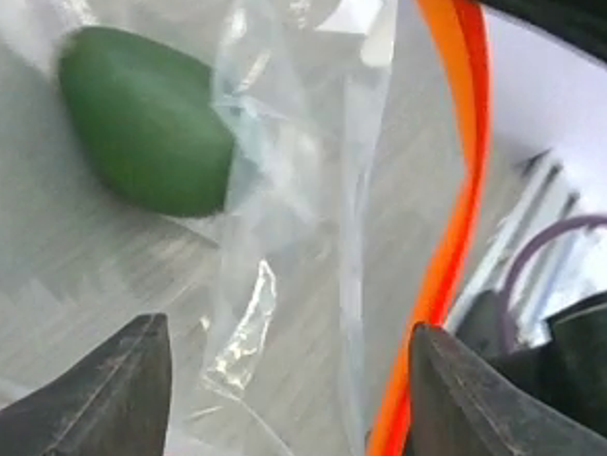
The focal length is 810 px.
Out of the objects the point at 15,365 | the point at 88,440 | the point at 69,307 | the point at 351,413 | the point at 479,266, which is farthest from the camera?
the point at 479,266

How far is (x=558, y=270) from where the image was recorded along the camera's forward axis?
0.625 metres

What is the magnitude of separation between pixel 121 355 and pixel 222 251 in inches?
9.83

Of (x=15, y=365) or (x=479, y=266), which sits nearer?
(x=15, y=365)

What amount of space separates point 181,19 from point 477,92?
28.6 cm

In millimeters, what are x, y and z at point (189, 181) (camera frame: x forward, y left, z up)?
(321, 45, 18)

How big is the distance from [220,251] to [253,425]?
0.079m

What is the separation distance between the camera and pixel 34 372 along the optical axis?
282 millimetres

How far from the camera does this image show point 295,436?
1.195 ft

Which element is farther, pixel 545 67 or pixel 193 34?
pixel 545 67

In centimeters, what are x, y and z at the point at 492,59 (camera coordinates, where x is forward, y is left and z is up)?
(67.0, -15.5, 13.8)

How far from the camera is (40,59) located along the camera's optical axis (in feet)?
1.095

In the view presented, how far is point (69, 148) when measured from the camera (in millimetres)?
329

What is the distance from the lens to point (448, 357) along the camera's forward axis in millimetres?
122

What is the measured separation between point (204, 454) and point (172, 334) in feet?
0.164

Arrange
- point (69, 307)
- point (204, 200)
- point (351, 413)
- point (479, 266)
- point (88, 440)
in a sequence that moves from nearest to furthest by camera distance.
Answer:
1. point (88, 440)
2. point (69, 307)
3. point (204, 200)
4. point (351, 413)
5. point (479, 266)

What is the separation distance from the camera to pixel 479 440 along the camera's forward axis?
0.091 metres

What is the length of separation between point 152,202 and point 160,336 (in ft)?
0.645

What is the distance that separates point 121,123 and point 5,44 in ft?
0.199

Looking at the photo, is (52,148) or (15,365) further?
(52,148)

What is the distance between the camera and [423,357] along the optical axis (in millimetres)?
130

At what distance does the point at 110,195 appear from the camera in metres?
0.335

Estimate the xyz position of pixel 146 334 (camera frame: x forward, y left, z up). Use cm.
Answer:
(13.3, 2.6, -1.8)
